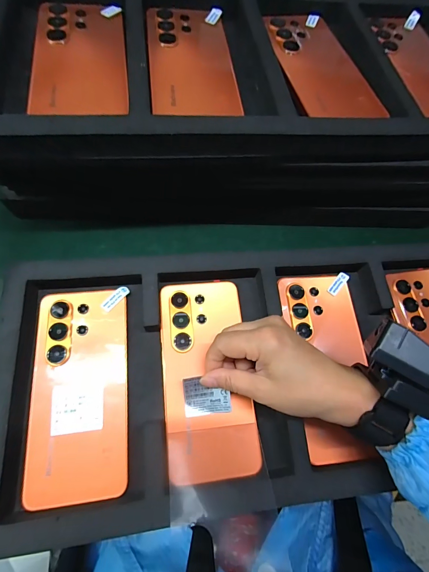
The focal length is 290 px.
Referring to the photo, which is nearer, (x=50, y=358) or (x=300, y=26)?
(x=50, y=358)

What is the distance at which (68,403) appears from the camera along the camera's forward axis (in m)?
0.244

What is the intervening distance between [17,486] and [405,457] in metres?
0.281

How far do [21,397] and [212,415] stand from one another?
0.158m

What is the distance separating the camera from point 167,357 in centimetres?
26.4

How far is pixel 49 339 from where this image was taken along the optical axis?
0.849ft

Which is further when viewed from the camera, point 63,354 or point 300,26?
point 300,26

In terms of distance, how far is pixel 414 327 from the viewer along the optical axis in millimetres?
297

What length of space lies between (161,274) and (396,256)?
0.819 feet

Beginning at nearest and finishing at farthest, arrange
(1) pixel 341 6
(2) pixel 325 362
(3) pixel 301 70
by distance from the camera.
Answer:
(2) pixel 325 362 < (3) pixel 301 70 < (1) pixel 341 6

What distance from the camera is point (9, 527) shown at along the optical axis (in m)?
0.205

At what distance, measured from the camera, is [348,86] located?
0.274 m

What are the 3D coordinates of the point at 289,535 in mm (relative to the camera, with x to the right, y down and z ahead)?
(87, 287, 334)

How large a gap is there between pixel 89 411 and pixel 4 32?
326mm

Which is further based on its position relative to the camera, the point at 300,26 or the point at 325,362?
the point at 300,26

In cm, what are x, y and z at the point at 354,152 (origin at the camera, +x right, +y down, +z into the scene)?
(12.4, -11.8, 25.6)

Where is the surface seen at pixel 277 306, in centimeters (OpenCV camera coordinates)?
(6.2, 2.0, 28.3)

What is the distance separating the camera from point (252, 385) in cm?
22.3

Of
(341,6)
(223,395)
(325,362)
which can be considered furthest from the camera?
(341,6)

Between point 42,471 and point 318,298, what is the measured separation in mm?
283

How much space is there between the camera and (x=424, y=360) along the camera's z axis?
19.0 centimetres

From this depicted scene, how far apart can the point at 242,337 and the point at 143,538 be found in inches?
12.63

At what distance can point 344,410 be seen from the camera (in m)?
0.207
